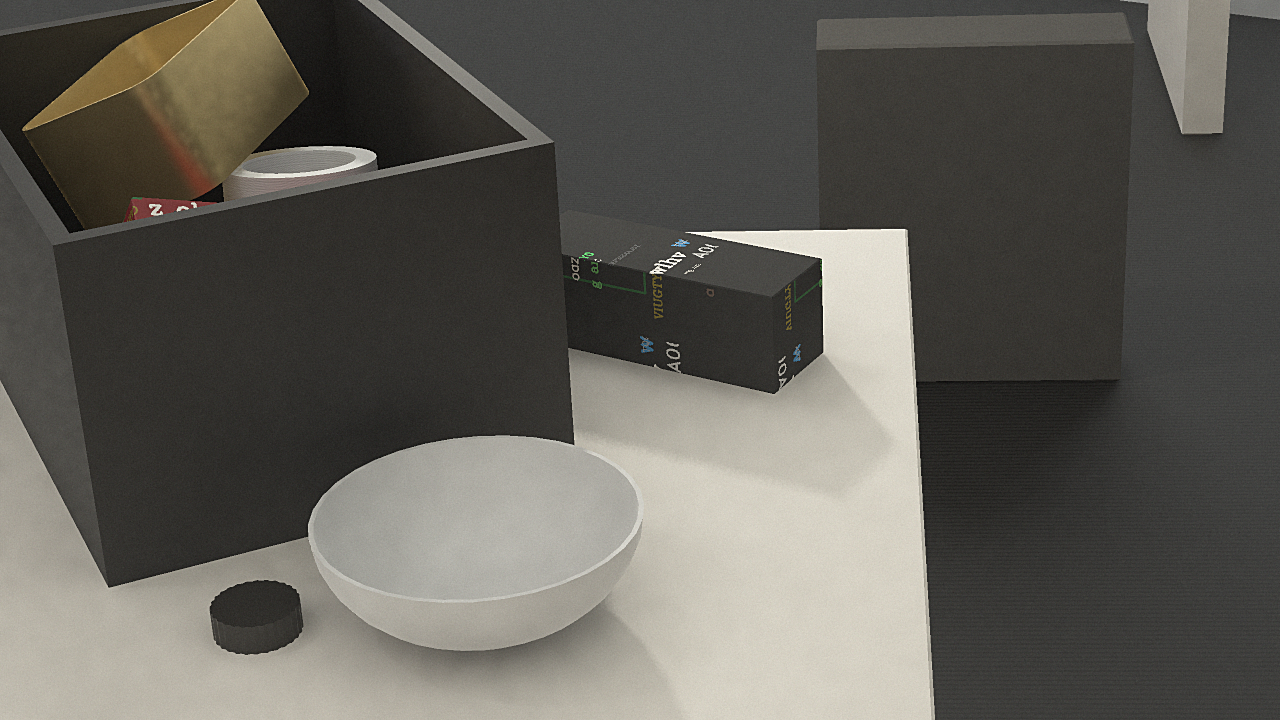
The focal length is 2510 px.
Q1. Can you tell how far the bowl located at x=477, y=539 is from the camera?
[A] 1.49 meters [B] 3.44 meters [C] 2.26 meters
A1. A

Q2. If I'm looking through this camera, how far away is the bin located at x=168, y=111?
[A] 1.59 meters [B] 3.43 meters
A2. A

Q3. What is the distance between the camera and the point at x=353, y=384?
[A] 0.78 meters [B] 1.49 meters
A3. B

Q4. Give me the range from the camera to the cap located at x=256, y=617.
[A] 1.41 meters [B] 2.70 meters
A4. A

